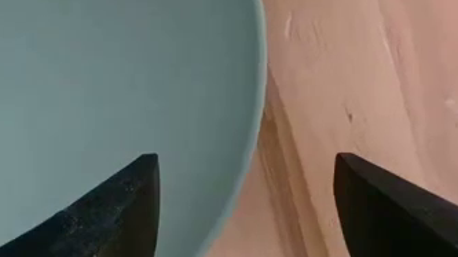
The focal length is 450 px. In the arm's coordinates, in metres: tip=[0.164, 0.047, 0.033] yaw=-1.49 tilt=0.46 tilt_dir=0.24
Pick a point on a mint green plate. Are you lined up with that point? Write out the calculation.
Mint green plate: pixel (18, 41)
Where the gripper would land: (251, 157)
Gap right in the image ~ -0.085 m
Gap up in the image ~ 0.042 m
Image right, in the arm's axes = (cos(yaw), sin(yaw)) = (cos(-1.49), sin(-1.49)) = (0.081, -0.997)
Image up, in the arm's axes = (-sin(yaw), cos(yaw)) = (0.997, 0.081)
Move = gap right * image right + gap up * image up = -0.085 * (0.081, -0.997) + 0.042 * (0.997, 0.081) = (0.035, 0.088) m
New position = tip + move = (0.164, 0.047) + (0.035, 0.088) = (0.199, 0.135) m
Distance to move = sqrt(0.035**2 + 0.088**2) = 0.095 m
Lined up (within 0.02 m)? 0.095 >= 0.02, so no
